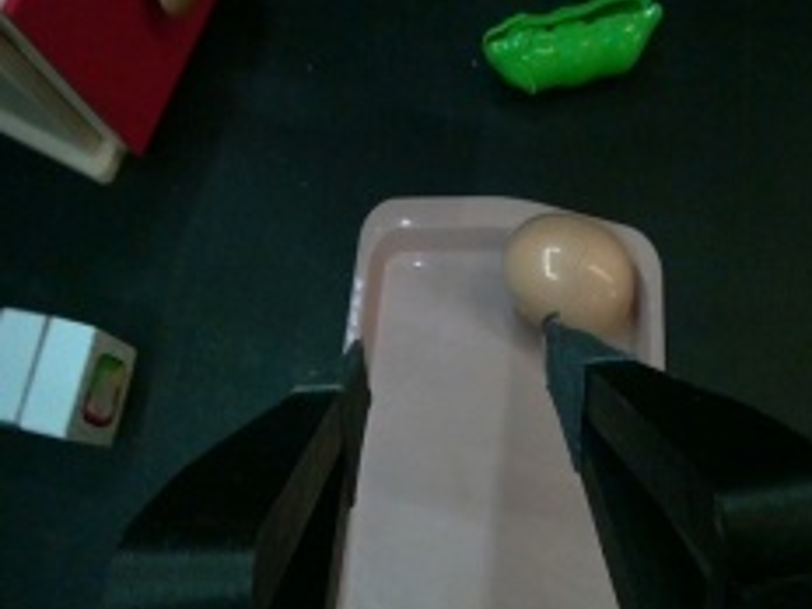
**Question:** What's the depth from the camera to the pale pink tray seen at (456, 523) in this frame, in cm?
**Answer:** It's about 25.0 cm away.

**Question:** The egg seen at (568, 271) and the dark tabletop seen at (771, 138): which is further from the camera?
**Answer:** The dark tabletop is further away.

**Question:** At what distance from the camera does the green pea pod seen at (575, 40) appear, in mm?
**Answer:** 288 mm, roughly.

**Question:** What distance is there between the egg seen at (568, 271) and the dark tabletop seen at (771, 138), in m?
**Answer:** I'd say 0.148 m.

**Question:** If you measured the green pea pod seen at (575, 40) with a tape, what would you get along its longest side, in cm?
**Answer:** About 8.9 cm, I think.

